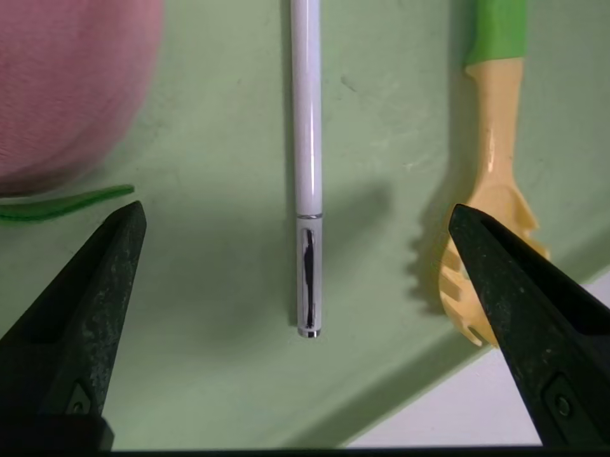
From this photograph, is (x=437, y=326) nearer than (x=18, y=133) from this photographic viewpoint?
No

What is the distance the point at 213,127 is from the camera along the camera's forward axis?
0.445 ft

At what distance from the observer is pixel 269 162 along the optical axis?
0.142 meters

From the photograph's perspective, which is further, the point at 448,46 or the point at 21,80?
the point at 448,46

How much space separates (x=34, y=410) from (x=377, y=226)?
0.122m

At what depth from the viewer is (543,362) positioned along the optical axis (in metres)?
0.087

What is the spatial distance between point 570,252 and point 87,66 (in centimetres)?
18.2

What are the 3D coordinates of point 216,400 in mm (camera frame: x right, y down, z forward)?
(-36, 70, 164)

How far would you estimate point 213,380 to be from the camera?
0.161m

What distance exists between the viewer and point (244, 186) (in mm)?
143

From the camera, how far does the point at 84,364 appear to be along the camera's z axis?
0.246ft

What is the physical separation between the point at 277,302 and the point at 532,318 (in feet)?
0.293

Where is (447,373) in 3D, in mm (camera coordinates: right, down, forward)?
(56, 58, 169)

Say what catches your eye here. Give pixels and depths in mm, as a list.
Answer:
- green handle (501, 30): 132 mm
- white pen (307, 127): 136 mm

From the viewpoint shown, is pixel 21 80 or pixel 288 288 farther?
pixel 288 288

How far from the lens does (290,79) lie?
0.447 ft

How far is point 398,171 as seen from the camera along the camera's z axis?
0.151 meters

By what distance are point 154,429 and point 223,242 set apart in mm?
85
